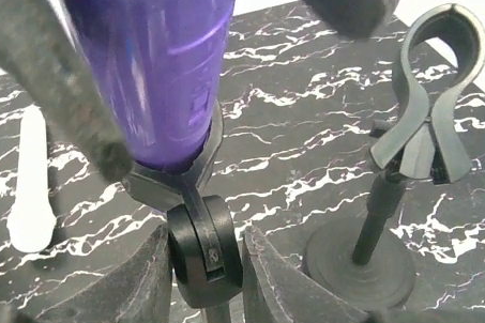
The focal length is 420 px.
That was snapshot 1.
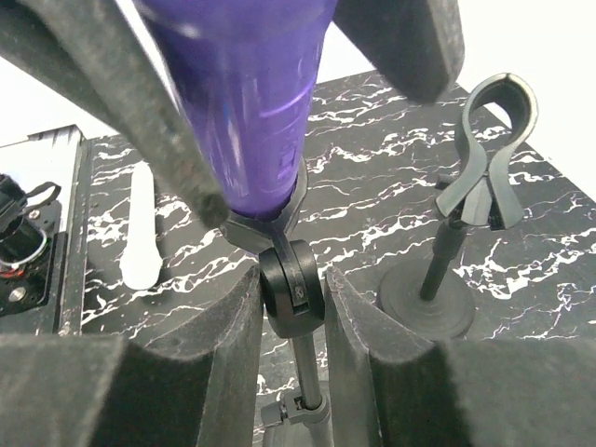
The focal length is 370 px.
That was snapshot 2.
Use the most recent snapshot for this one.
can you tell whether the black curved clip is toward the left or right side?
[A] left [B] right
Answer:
B
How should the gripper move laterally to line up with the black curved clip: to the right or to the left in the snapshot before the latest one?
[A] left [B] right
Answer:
B
